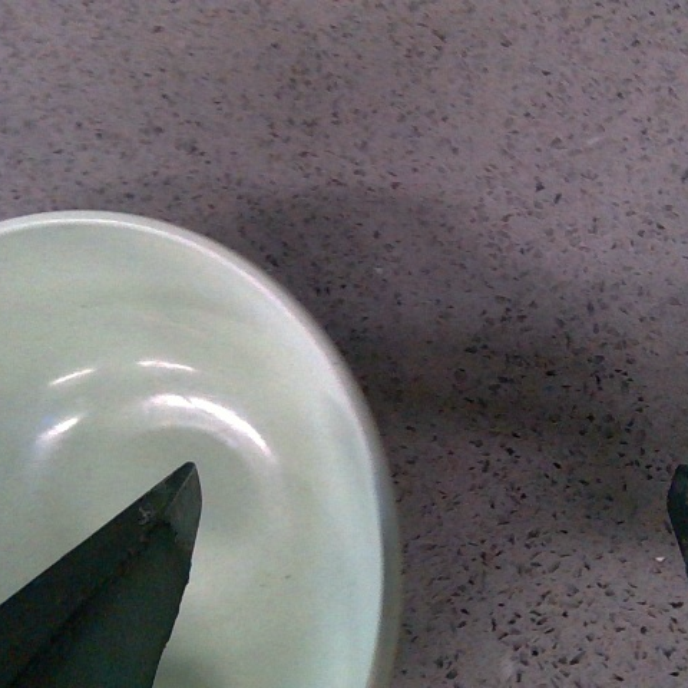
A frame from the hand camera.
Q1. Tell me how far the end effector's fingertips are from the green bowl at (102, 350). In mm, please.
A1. 82 mm

